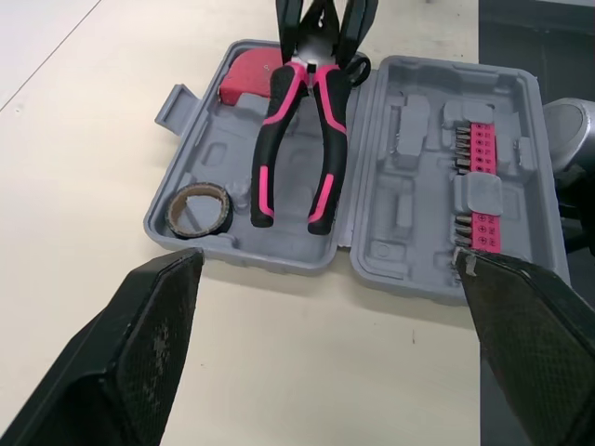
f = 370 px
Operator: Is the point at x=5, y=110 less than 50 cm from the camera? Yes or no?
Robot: Yes
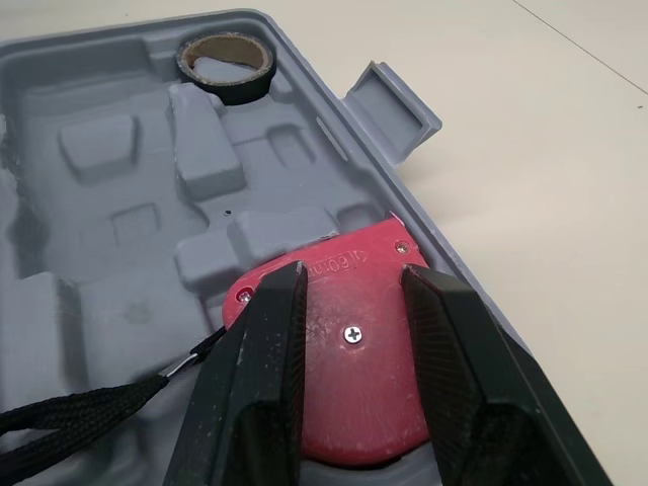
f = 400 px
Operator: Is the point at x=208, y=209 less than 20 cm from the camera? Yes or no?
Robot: Yes
